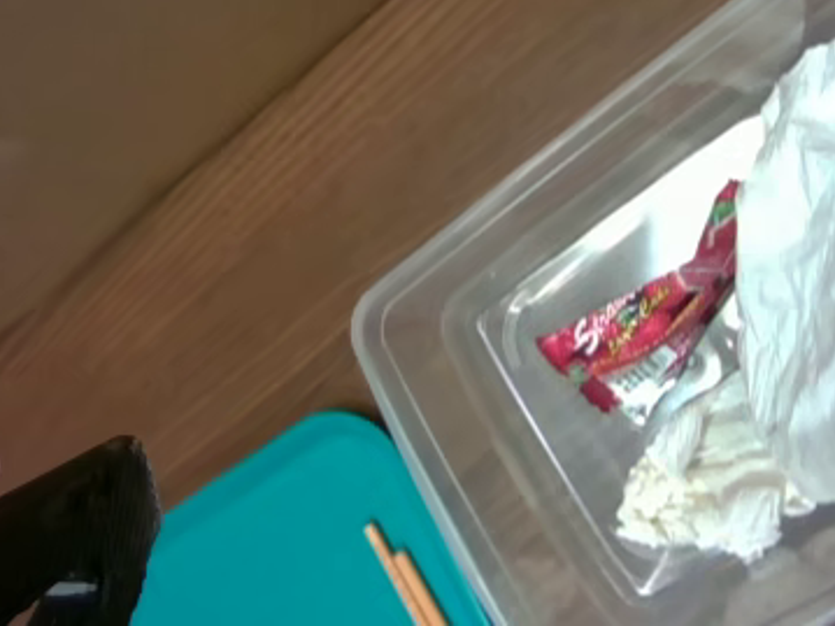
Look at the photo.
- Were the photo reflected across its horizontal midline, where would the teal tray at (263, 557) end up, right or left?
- left
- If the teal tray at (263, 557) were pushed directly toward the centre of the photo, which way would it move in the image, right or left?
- right
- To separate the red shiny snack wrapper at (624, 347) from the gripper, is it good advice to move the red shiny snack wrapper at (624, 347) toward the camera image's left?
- no
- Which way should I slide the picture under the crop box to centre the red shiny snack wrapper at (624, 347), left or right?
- left
